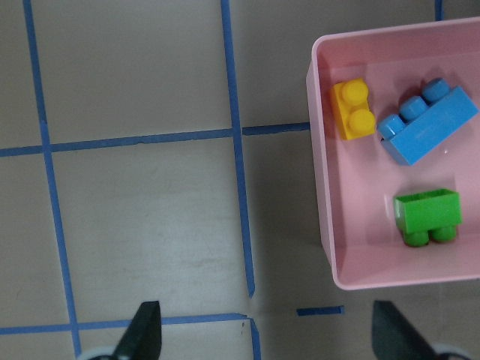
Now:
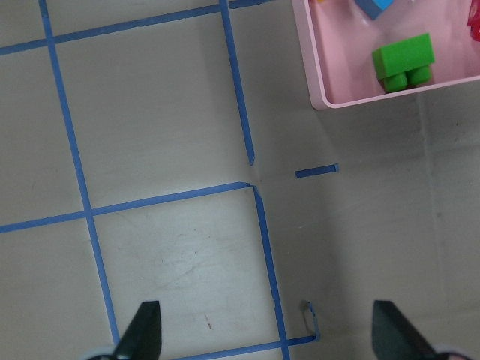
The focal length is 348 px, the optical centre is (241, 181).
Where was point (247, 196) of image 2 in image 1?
[243, 329]
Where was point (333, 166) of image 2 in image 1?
[338, 308]
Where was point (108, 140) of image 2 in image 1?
[100, 256]
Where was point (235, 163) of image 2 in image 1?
[233, 294]
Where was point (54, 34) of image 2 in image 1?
[51, 141]
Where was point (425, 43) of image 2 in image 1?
[453, 204]
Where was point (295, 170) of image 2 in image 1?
[297, 308]
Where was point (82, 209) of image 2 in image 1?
[68, 322]
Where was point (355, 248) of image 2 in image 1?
out of view
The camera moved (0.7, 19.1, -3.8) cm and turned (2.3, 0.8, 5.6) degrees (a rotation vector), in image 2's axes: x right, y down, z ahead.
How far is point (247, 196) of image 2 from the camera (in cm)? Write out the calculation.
Match in image 1: (243, 329)
Lens distortion: small
Without the rotation = (243, 329) rotated by (-2.3, -0.8, -5.6) degrees = (254, 345)
Disparity in y = 345 - 196 = 149 px
Pixels from centre = 345 - 181 = 164 px
Depth = (focal length * move down - pixels from centre * move ahead) / disparity = (348 * 19.1 - 164 * (-3.8)) / 149 = (6646.8 - (-623.2)) / 149 = 7270 / 149 = 48.8 cm
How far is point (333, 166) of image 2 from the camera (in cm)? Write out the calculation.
Match in image 1: (338, 308)
Lens distortion: small
Without the rotation = (338, 308) rotated by (-2.3, -0.8, -5.6) degrees = (347, 313)
Disparity in y = 313 - 166 = 147 px
Pixels from centre = 313 - 181 = 132 px
Depth = (focal length * move down - pixels from centre * move ahead) / disparity = (348 * 19.1 - 132 * (-3.8)) / 147 = (6646.8 - (-501.6)) / 147 = 7148.4 / 147 = 48.6 cm
